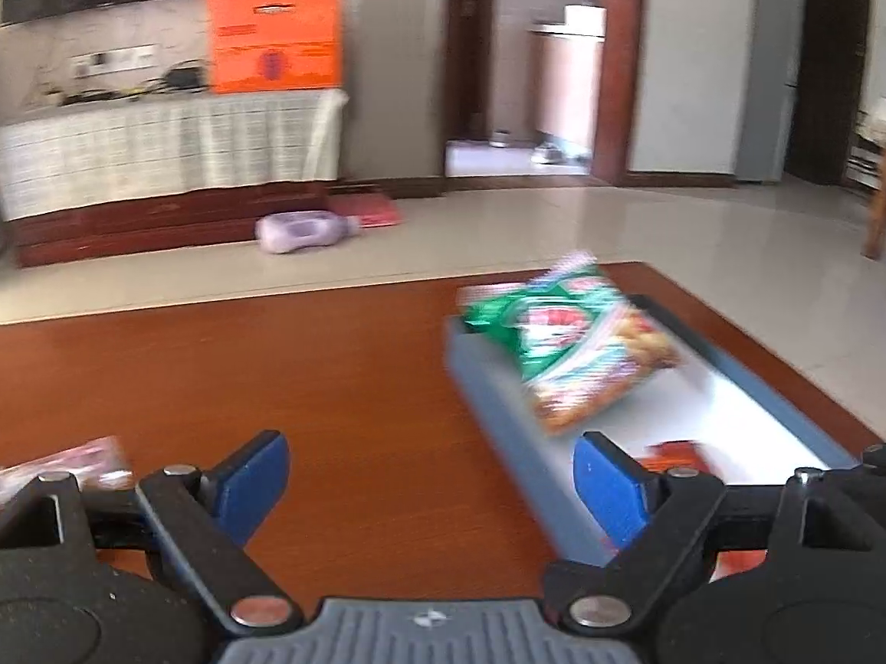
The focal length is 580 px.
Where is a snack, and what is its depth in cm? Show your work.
Position in the image: (580, 343)
Endpoints: (519, 366), (617, 290)
Apparent size = √((617 - 519)² + (366 - 290)²) = 124 px
Actual size ≈ 7.6 cm
Distance from the camera = focal length · actual size / apparent size = 580 · 7.6 / 124 = 35.5 cm
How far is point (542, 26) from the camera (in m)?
3.333
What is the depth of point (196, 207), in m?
1.779
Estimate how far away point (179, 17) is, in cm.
181.1
